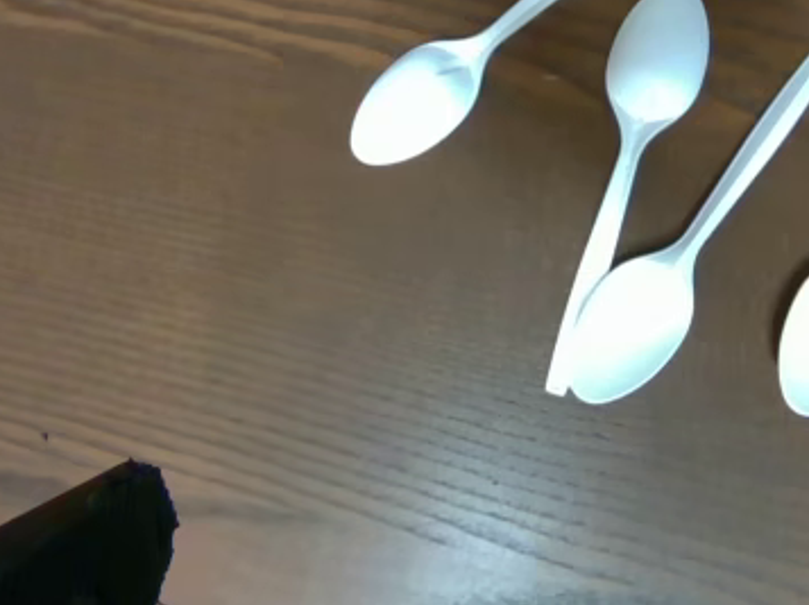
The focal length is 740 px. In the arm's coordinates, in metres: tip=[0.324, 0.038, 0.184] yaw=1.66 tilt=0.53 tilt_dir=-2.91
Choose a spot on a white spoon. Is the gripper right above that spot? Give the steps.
White spoon: at (633, 322)
Going straight down, the gripper lands at: (544, 362)
Offset right in the image ≈ 0.034 m
Offset up in the image ≈ 0.016 m
Image right, in the arm's axes = (cos(yaw), sin(yaw)) = (cos(1.66), sin(1.66)) = (-0.089, 0.996)
Image up, in the arm's axes = (-sin(yaw), cos(yaw)) = (-0.996, -0.089)
Move = offset right × image right + offset up × image up = 0.034 × (-0.089, 0.996) + 0.016 × (-0.996, -0.089) = (-0.019, 0.032) m
Goal = tip + move = (0.324, 0.038) + (-0.019, 0.032) = (0.305, 0.070) m
Distance to move = √((-0.019)² + 0.032²) = 0.037 m
Lined up (within 0.02 m)? 0.037 ≥ 0.02, so no
